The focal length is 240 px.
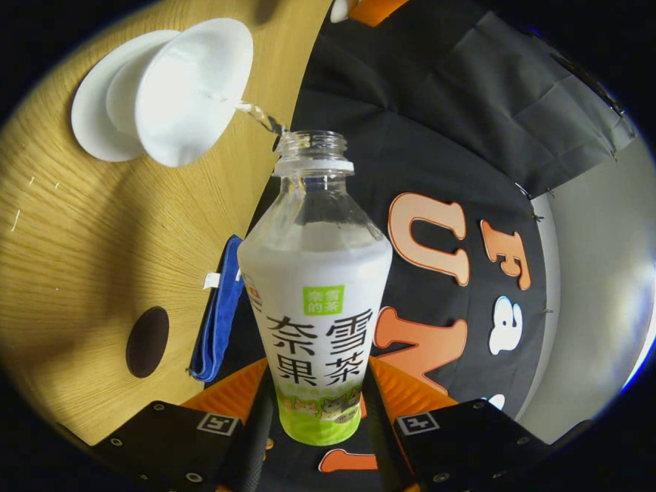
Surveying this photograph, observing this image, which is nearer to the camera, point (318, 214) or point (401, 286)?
point (318, 214)

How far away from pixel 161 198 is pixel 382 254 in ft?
0.631

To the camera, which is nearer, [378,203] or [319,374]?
[319,374]

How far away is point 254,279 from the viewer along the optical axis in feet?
0.231

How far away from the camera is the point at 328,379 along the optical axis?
8.2cm

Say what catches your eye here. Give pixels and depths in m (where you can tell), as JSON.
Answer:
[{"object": "tipped bottle", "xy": [314, 292], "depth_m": 0.065}, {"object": "open teacup", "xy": [188, 93]}]

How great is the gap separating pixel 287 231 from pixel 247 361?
40.6 centimetres

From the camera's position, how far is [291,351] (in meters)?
0.077

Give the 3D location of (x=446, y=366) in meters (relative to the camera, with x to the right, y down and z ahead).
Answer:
(0.278, 0.308, 0.422)

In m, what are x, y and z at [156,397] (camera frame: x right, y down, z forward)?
(-0.220, 0.221, 0.178)

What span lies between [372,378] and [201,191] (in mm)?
270

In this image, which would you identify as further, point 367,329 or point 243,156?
point 243,156

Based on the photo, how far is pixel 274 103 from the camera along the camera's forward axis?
389mm

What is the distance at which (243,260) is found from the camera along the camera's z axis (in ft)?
0.233

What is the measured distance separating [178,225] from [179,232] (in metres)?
0.010

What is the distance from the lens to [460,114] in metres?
0.585

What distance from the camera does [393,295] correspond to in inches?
17.92

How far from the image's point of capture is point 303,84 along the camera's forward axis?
57.5 cm
